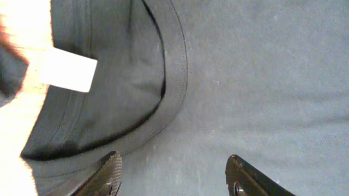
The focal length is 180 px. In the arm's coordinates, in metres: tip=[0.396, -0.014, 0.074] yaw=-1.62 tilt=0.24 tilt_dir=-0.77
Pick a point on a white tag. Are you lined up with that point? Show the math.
White tag: pixel (69, 71)
Spot straight below the gripper: (161, 109)
Offset right in the image ≈ -0.079 m
Offset up in the image ≈ 0.039 m
Image right, in the arm's axes = (cos(yaw), sin(yaw)) = (cos(-1.62), sin(-1.62)) = (-0.049, -0.999)
Image up, in the arm's axes = (-sin(yaw), cos(yaw)) = (0.999, -0.049)
Move = offset right * image right + offset up * image up = -0.079 * (-0.049, -0.999) + 0.039 * (0.999, -0.049) = (0.043, 0.077) m
Goal = tip + move = (0.396, -0.014) + (0.043, 0.077) = (0.439, 0.063) m
Length of the move = sqrt(0.043^2 + 0.077^2) = 0.088 m
Lined up (within 0.02 m)? 0.088 >= 0.02, so no
